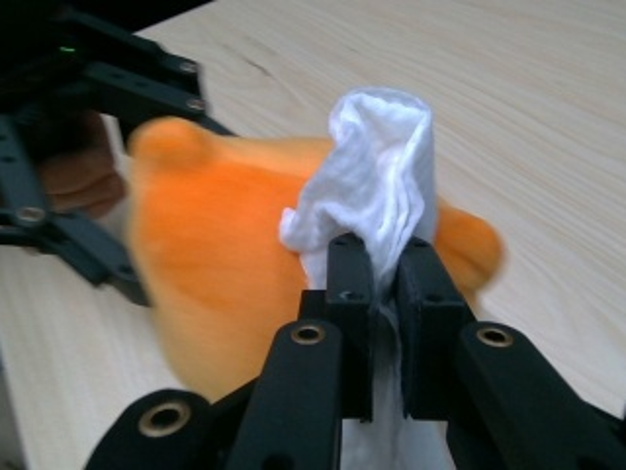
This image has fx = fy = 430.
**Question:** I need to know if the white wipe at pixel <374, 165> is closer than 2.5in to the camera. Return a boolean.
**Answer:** False

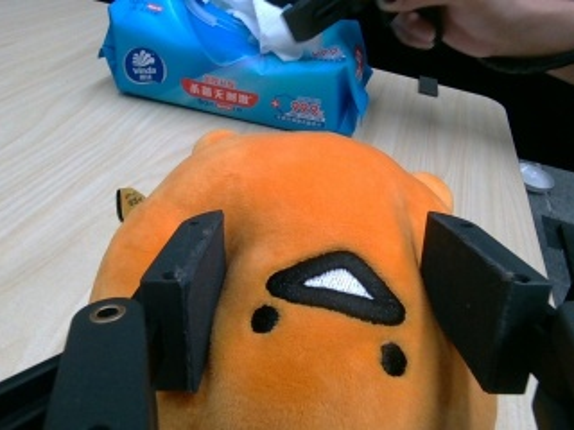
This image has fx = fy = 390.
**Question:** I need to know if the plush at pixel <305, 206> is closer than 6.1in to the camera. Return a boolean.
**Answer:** True

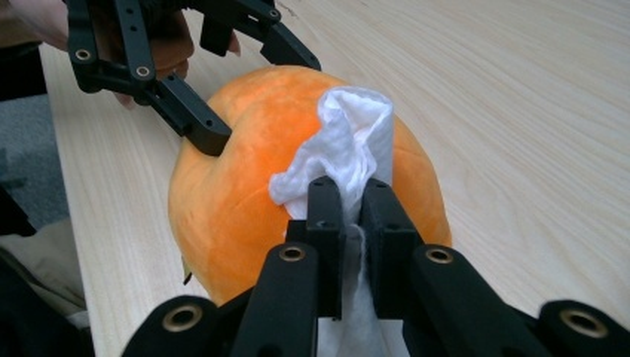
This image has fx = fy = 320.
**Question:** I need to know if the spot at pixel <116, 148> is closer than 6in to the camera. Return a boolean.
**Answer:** False

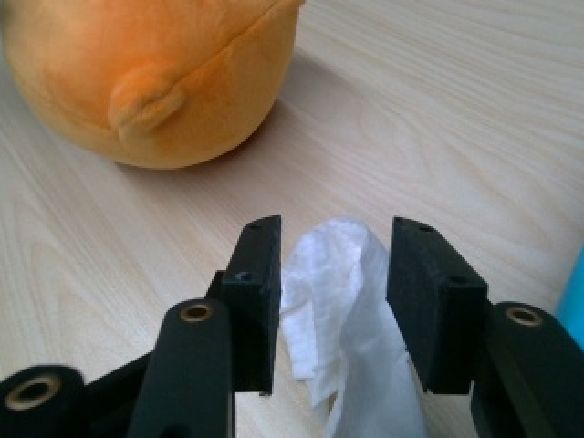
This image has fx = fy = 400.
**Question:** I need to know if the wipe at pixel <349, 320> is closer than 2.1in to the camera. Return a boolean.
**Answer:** False

